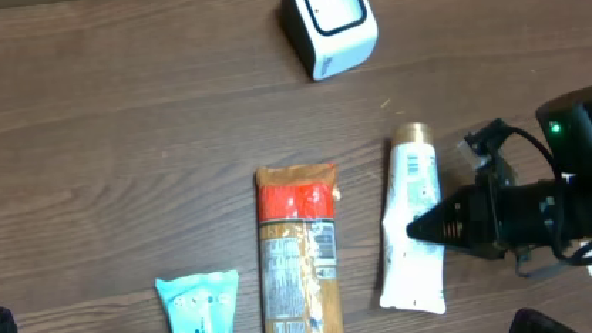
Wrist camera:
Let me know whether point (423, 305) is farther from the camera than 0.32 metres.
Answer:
yes
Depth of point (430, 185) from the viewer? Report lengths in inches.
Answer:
20.7 inches
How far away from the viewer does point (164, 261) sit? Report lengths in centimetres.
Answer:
48.8 centimetres
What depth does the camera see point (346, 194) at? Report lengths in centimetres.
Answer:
55.6 centimetres
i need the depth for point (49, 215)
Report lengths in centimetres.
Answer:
48.0 centimetres
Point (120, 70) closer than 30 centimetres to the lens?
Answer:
no
